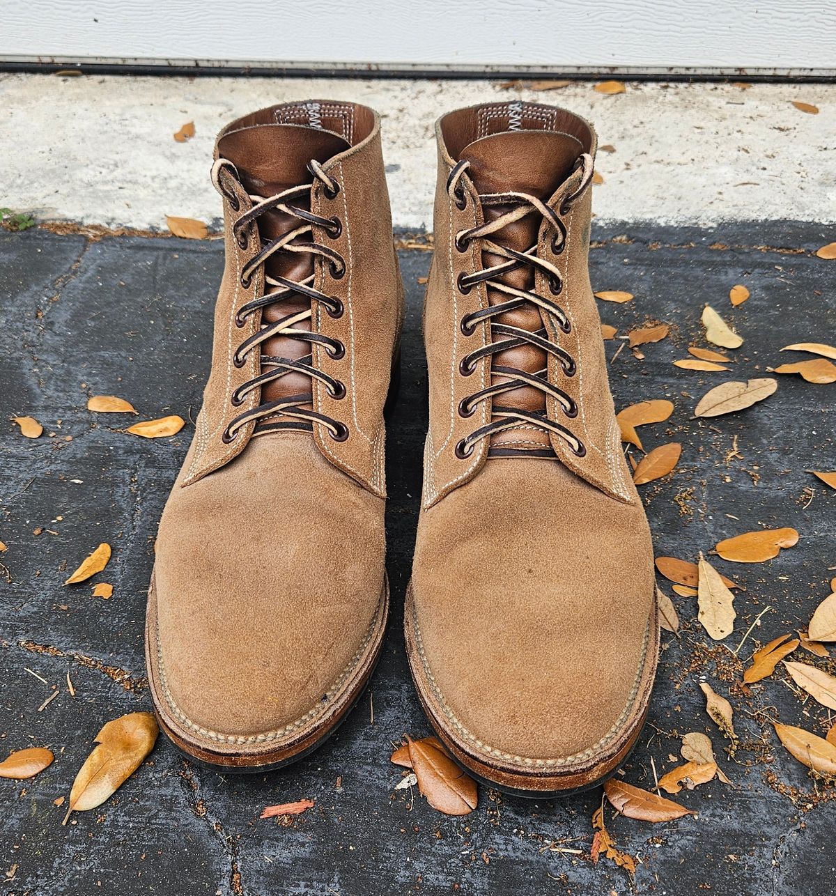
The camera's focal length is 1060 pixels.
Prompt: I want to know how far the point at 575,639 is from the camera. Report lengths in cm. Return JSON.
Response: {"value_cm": 42.7}

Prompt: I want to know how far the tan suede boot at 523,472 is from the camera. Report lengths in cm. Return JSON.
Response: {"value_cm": 47.0}

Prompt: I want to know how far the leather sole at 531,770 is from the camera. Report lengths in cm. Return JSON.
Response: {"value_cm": 41.3}

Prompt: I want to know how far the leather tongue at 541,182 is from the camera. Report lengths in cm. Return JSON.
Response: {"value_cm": 47.4}

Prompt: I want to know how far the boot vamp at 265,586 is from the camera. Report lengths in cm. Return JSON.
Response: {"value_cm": 44.2}

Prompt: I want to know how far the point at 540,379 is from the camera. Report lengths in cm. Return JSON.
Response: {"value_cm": 48.5}

